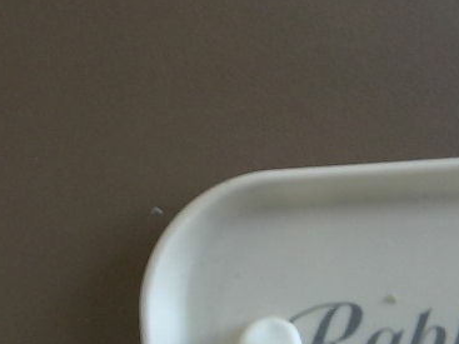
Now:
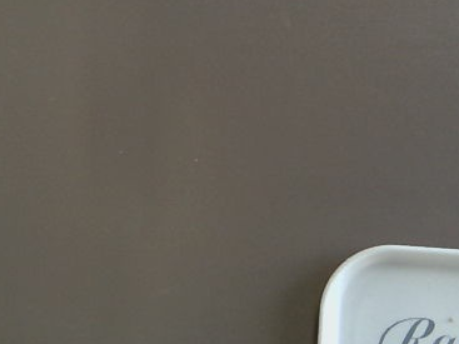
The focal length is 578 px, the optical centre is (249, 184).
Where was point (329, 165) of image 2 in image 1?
[133, 39]
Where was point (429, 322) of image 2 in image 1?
[352, 308]
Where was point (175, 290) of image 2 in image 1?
out of view
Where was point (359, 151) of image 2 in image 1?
[186, 5]
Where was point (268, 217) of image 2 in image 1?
[30, 153]
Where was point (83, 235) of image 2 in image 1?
out of view
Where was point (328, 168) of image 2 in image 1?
[131, 44]
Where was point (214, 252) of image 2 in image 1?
out of view
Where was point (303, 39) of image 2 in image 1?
out of view
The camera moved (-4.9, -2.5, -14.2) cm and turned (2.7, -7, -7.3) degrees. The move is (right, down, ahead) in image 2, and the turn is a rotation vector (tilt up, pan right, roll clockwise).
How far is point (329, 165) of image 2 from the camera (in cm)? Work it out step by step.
Same point in image 1: (133, 39)
Lens distortion: small
Corrected for the turn = (133, 39) rotated by (-2.7, 7, 7.3) degrees = (223, 61)
Shift in x = 223 - 329 = -106 px
Pixels from centre = 223 - 249 = -26 px
Depth = (focal length * move right - pixels from centre * move ahead) / shift = (578 * (-4.9) - (-26) * (-14.2)) / (-106) = (-2832.2 - 369.2) / (-106) = -3201.4 / (-106) = 30.2 cm
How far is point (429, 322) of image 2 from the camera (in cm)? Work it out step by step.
Same point in image 1: (352, 308)
Lens distortion: small
Corrected for the turn = (352, 308) rotated by (-2.7, 7, 7.3) degrees = (409, 358)
Shift in y = 358 - 322 = 36 px
Pixels from centre = 358 - 184 = 174 px
Depth = (focal length * move down - pixels from centre * move ahead) / shift = (578 * (-2.5) - 174 * (-14.2)) / 36 = (-1445 - (-2470.8)) / 36 = 1025.8 / 36 = 28.5 cm
